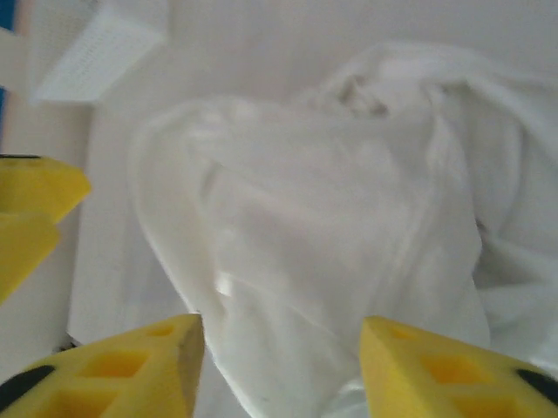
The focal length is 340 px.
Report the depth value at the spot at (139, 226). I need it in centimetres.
49.1cm

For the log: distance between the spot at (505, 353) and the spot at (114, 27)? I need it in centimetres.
51.0cm

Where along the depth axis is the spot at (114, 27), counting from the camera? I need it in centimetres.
42.5cm

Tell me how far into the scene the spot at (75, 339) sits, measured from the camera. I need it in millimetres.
613mm

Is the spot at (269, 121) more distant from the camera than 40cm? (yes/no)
No

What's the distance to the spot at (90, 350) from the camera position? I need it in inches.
2.8in

